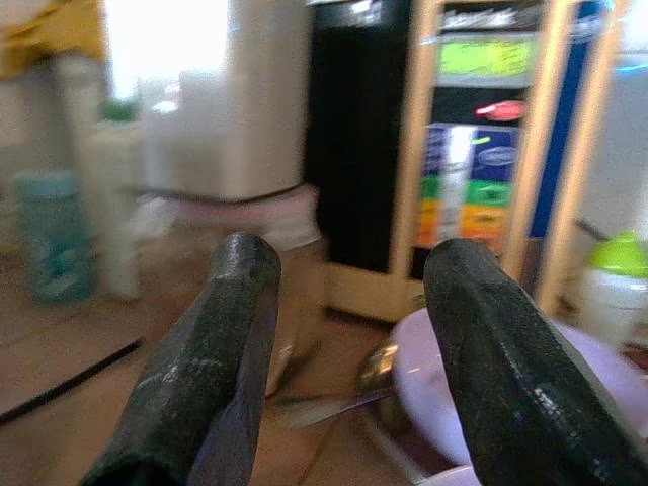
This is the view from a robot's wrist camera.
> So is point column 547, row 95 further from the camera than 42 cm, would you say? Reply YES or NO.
NO
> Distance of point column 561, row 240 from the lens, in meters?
about 0.304 m
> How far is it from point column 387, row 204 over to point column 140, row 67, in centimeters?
about 20.3 cm
